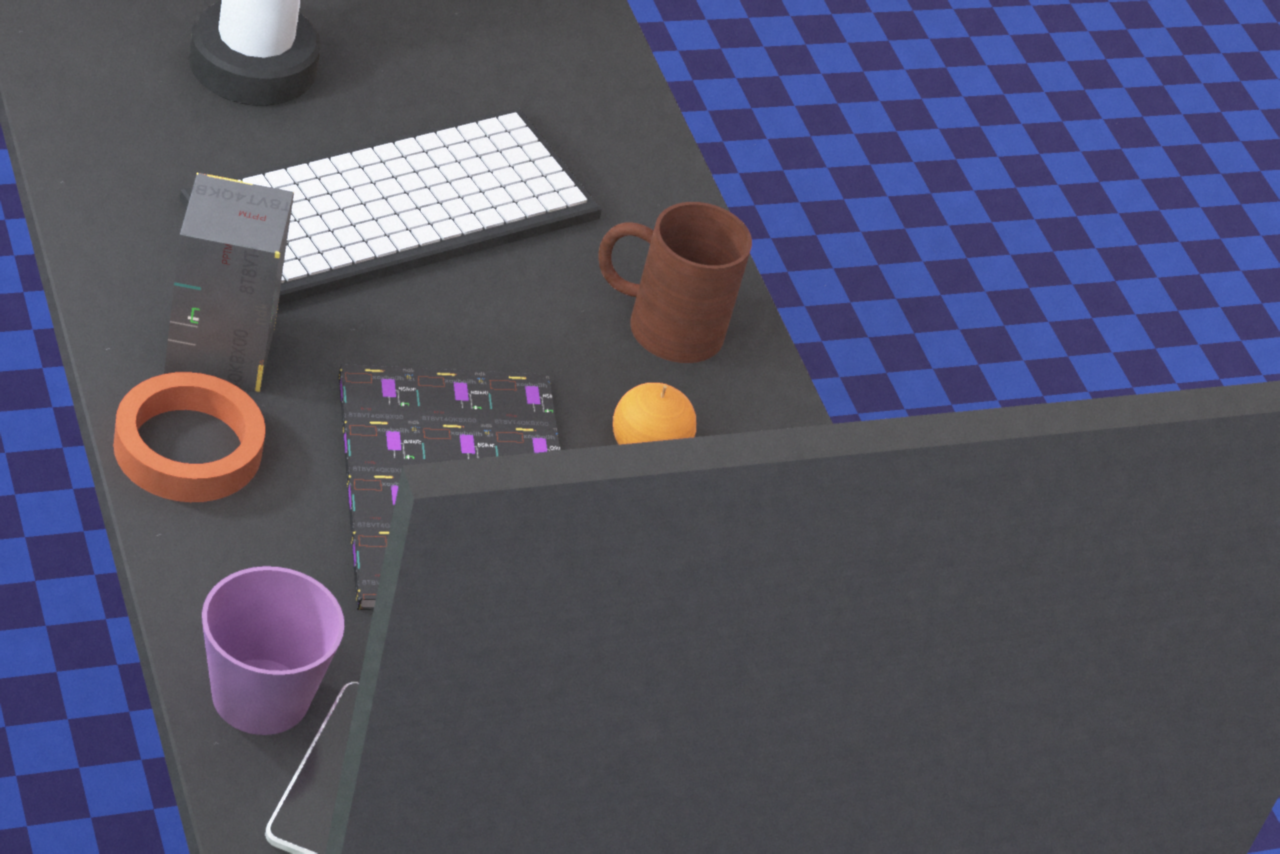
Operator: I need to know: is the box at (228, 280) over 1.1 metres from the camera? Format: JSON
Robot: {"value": true}
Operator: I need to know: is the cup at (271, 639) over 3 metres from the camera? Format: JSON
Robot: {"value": false}
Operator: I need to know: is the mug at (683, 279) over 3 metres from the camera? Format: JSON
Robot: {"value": false}
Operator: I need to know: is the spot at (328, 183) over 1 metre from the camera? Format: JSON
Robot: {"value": true}
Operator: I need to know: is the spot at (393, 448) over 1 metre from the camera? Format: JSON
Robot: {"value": true}
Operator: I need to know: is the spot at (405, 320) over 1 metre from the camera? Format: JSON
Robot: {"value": true}
